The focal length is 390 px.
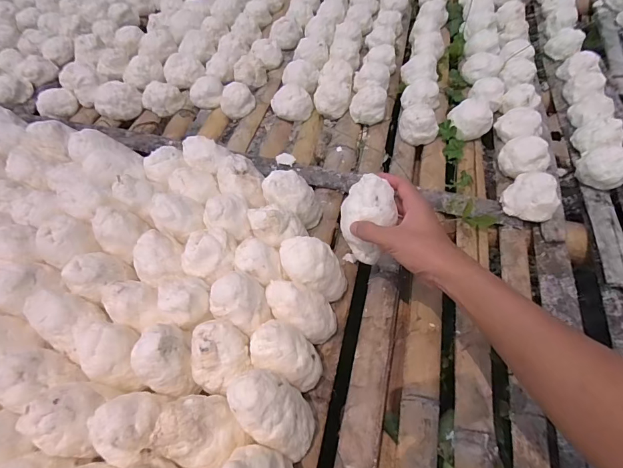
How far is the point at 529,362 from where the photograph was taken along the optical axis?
326 mm

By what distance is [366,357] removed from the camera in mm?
489

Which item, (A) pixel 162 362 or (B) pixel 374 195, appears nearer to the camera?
(A) pixel 162 362

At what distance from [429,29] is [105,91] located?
0.686 m

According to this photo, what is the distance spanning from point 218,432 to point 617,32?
1.128 meters

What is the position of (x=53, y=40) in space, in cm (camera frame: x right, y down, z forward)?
(-61.0, -45.6, 91.2)

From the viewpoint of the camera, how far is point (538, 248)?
1.881 ft

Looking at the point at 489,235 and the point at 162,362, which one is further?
the point at 489,235

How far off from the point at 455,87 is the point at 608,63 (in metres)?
0.347

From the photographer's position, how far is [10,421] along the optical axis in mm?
386

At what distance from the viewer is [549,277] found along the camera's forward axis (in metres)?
0.539

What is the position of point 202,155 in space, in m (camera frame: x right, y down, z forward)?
(-0.169, -0.122, 0.599)

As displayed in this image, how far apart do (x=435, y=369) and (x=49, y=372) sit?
441 millimetres

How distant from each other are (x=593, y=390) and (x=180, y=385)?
376mm

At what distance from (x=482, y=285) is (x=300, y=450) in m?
0.251

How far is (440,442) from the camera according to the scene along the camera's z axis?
0.437 meters

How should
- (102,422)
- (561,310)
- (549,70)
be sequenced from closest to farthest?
1. (102,422)
2. (561,310)
3. (549,70)

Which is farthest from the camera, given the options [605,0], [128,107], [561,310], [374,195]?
[605,0]

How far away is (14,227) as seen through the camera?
0.522 meters

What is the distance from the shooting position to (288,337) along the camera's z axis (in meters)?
0.423

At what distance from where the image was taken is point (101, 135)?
64.5 cm

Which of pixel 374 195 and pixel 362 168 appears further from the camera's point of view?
pixel 362 168

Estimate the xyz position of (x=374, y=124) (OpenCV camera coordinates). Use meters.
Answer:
(0.122, -0.212, 0.747)
